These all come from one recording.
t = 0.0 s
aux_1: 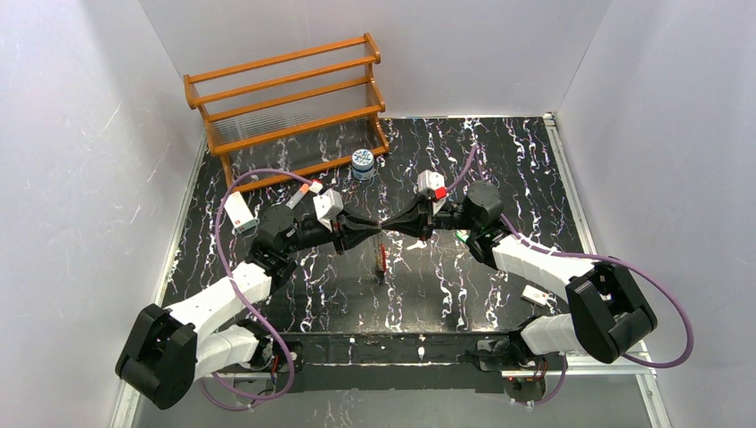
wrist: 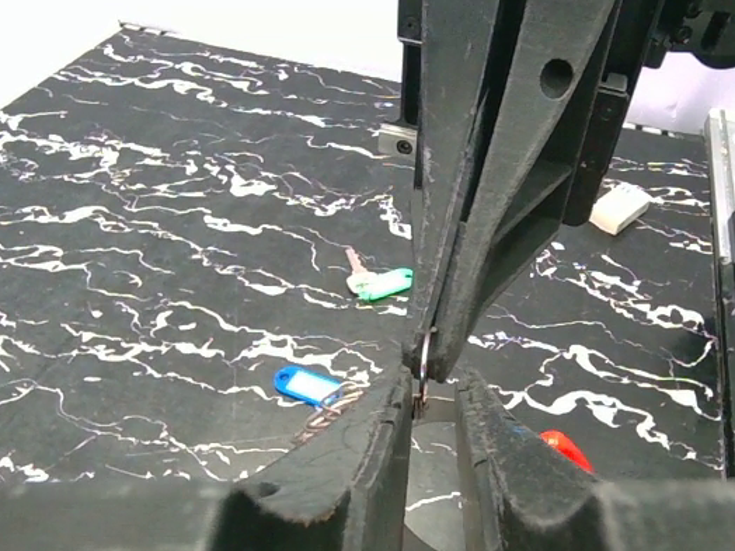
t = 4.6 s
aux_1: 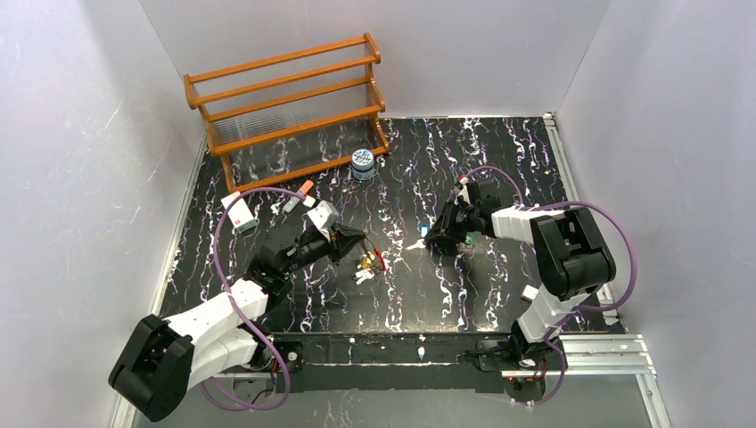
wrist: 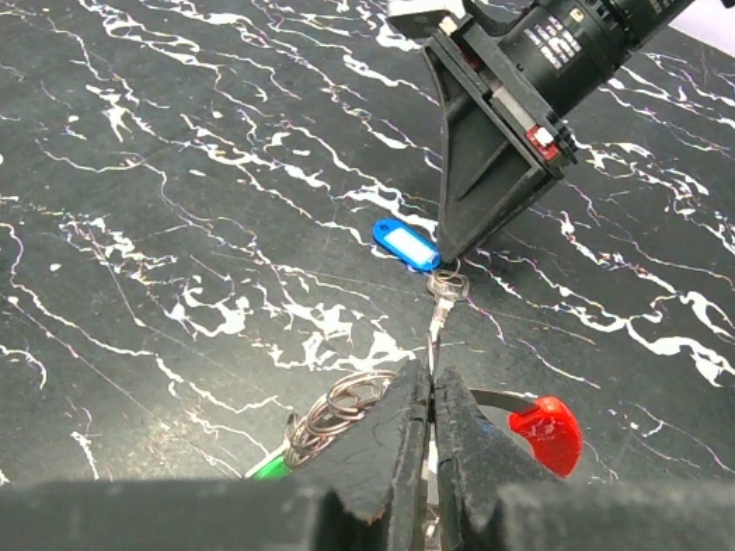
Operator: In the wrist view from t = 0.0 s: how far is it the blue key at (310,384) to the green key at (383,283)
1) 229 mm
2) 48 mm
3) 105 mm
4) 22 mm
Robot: 3
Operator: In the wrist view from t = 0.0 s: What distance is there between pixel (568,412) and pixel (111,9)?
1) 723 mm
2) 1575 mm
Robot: 1
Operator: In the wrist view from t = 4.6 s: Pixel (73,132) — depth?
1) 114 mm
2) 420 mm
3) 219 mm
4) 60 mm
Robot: 2
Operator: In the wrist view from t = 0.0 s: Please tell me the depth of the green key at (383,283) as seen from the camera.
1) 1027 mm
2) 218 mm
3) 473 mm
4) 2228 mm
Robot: 3
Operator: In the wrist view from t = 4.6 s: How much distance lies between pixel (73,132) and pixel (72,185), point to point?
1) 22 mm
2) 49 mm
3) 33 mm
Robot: 2
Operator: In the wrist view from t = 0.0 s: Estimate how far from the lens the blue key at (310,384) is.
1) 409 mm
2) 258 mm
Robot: 1
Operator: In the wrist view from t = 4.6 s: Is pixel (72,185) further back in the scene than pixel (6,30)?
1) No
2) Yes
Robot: 1
